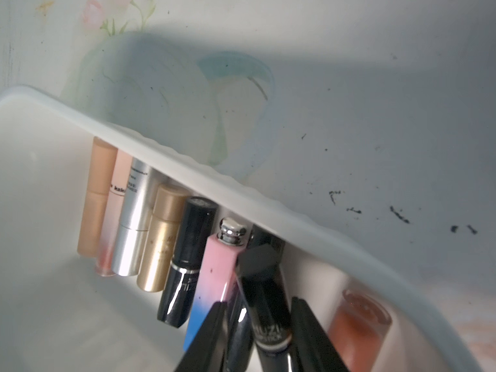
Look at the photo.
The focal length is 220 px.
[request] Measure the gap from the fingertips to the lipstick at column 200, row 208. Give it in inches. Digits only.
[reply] 2.3
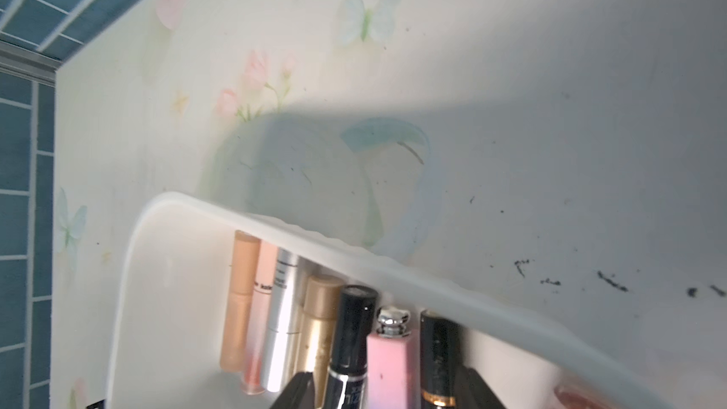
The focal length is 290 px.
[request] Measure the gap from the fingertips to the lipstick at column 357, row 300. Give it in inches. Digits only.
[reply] 1.7
